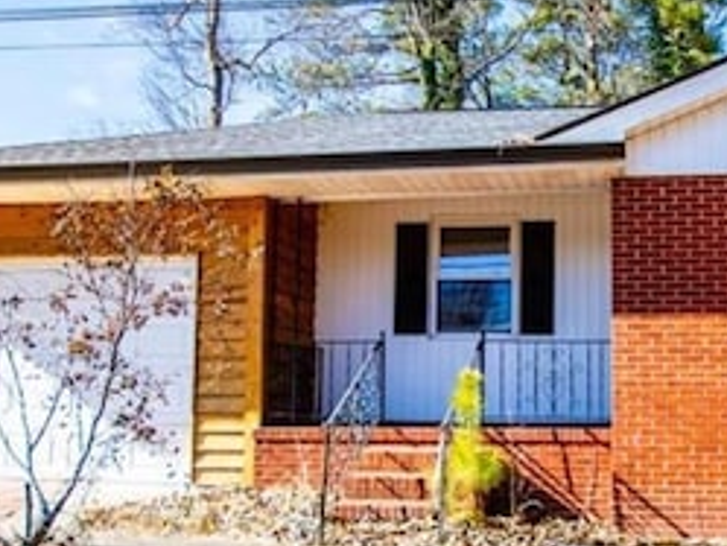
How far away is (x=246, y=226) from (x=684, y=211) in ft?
14.7

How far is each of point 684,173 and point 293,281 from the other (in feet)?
14.7

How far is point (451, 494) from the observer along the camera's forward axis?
303 inches

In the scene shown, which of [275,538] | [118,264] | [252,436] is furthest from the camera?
[252,436]

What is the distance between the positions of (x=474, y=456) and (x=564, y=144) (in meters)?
2.79

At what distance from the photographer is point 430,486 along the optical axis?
8201 millimetres

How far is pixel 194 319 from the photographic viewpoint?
32.7 ft

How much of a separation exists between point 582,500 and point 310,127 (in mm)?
6230

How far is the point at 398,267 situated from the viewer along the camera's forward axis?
10440mm

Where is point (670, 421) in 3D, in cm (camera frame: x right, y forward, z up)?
(260, 739, -127)

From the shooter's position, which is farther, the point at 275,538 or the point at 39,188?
the point at 39,188

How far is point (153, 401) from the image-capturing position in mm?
9906

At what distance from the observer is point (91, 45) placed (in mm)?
13620

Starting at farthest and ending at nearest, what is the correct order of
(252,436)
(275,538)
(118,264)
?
(252,436) > (275,538) > (118,264)

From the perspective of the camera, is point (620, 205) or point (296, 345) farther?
point (296, 345)

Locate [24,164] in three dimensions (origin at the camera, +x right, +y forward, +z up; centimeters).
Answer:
(-319, 973, 102)

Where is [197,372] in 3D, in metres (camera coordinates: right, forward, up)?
(-1.64, 9.84, -1.04)

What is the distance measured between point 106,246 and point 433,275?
4419 millimetres

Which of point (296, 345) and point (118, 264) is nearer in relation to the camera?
point (118, 264)

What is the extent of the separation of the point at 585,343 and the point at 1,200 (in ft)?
20.8

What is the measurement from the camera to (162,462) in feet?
32.7

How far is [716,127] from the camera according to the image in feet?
24.8

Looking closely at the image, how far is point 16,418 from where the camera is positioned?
1073 centimetres
